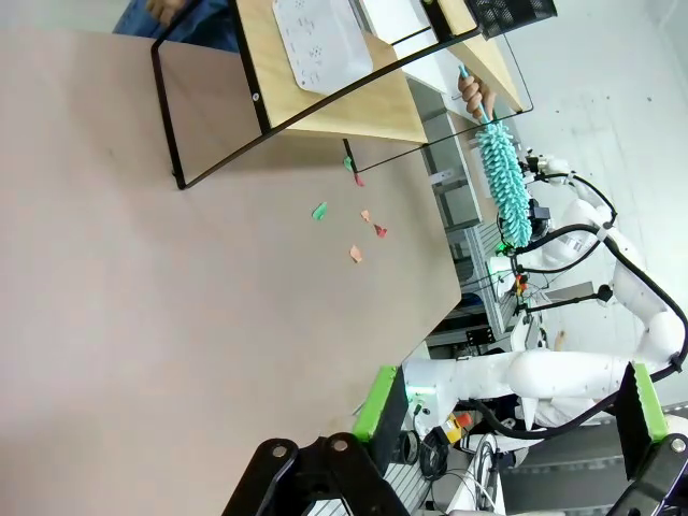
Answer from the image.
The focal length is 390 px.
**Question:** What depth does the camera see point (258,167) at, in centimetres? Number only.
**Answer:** 56

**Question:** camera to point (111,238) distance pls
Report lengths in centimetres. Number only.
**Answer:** 36

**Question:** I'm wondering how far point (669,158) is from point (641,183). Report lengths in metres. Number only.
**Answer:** 0.45

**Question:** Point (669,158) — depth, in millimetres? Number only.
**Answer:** 2866

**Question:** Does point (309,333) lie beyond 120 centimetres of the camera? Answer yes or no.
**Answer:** no

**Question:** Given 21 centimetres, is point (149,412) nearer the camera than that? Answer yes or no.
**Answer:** no

